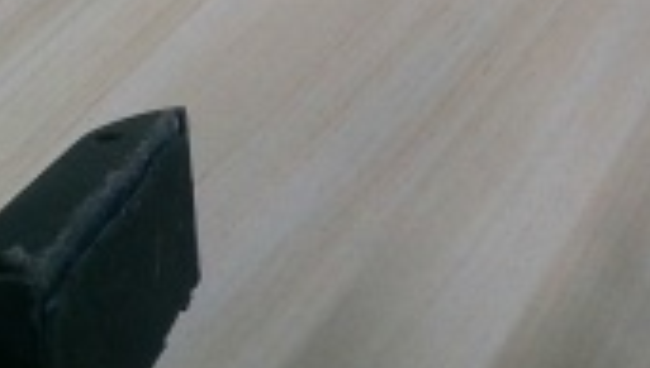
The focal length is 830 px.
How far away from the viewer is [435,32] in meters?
0.157

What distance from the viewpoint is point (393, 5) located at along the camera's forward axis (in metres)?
0.160

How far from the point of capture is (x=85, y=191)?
2.91 inches

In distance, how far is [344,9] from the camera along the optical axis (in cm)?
16.0

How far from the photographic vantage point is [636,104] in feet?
0.485

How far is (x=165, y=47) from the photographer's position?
15.8 cm

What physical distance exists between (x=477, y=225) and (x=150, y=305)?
0.071 metres

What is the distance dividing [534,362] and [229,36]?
81mm

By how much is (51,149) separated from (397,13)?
6.8 cm

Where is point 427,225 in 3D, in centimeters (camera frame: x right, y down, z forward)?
(1.8, 0.7, 14.0)

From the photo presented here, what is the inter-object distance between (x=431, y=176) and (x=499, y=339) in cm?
3.0

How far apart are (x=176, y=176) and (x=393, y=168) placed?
64 mm

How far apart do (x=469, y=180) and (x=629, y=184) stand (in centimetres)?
2.8

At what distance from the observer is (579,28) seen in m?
0.156

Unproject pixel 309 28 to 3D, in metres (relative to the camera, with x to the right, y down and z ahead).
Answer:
(-0.003, -0.030, 0.159)

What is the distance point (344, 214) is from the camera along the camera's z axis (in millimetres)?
142

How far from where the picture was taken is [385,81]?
153mm

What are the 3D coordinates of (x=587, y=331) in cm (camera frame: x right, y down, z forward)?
(4.2, 2.4, 13.1)
